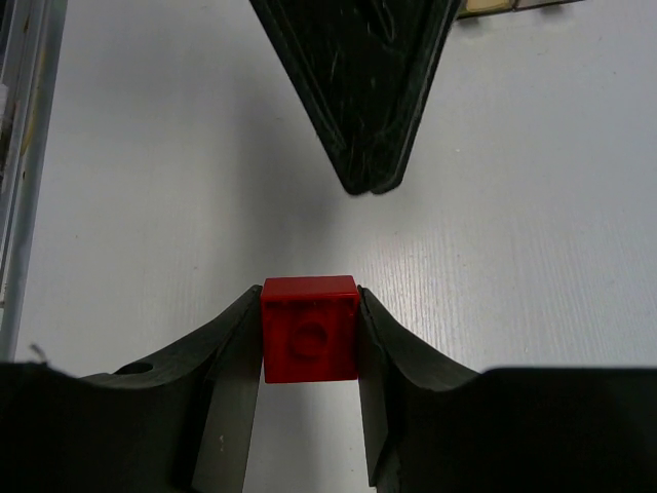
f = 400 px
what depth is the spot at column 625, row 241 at 12.4 in
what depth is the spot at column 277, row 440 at 11.1 in
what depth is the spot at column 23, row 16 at 15.2 in
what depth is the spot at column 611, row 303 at 11.9 in
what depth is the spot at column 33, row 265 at 12.5 in
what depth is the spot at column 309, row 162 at 13.2 in
